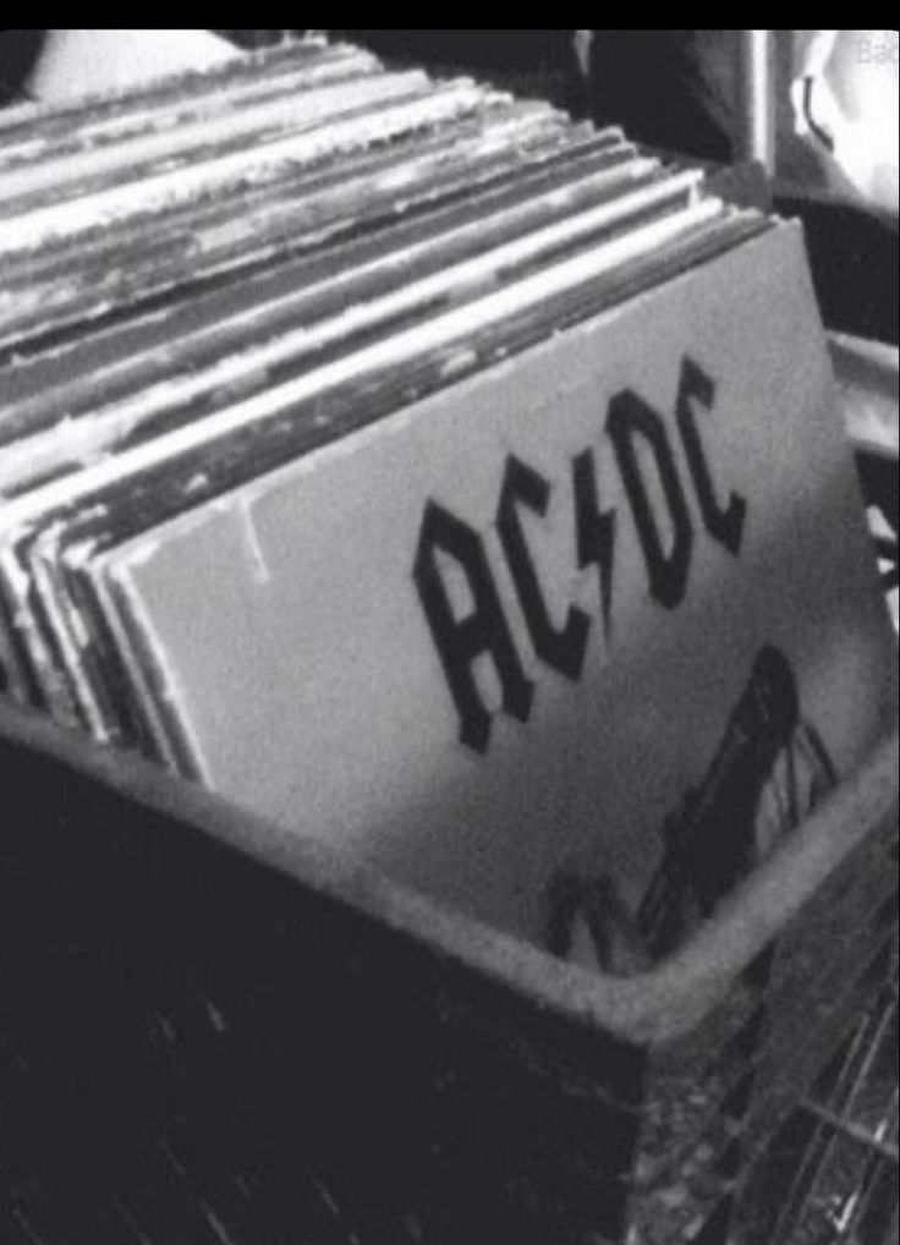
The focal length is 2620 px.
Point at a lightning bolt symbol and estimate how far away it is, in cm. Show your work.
Location: (594, 532)
Edges: (581, 453), (609, 634)
Apparent size = sqrt((609 - 581)^2 + (634 - 453)^2) = 183 px
Physical size ≈ 6.8 cm
Distance = focal length * physical size / apparent size = 2620 * 6.8 / 183 = 97.4 cm
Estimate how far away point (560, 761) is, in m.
0.961
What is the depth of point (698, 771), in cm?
102.1
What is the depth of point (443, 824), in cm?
91.4
